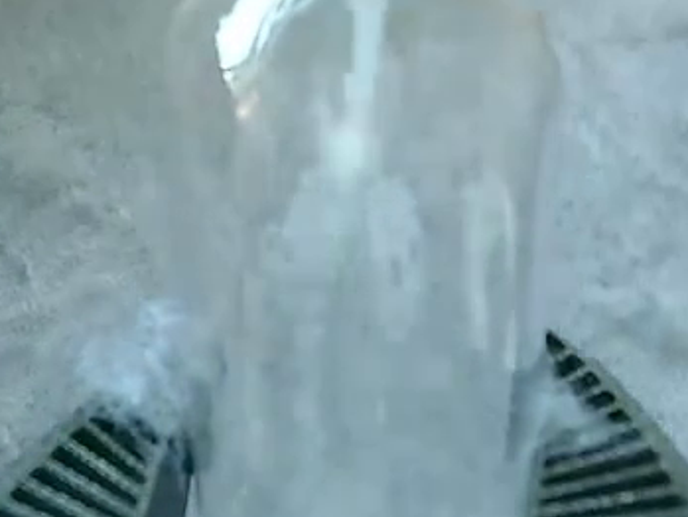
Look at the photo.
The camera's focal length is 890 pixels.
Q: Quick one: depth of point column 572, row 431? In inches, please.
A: 4.1
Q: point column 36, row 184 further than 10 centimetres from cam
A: Yes.
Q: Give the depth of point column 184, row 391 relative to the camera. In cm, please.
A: 11.5
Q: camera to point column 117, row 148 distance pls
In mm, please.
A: 311
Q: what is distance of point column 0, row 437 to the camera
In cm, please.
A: 22.6
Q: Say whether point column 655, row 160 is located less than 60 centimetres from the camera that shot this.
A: Yes.
